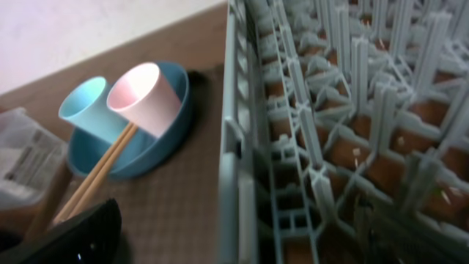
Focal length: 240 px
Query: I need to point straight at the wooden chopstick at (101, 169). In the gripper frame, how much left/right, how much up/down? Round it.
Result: left 0.15 m and down 0.08 m
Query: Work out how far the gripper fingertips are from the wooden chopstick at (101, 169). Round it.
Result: 0.23 m
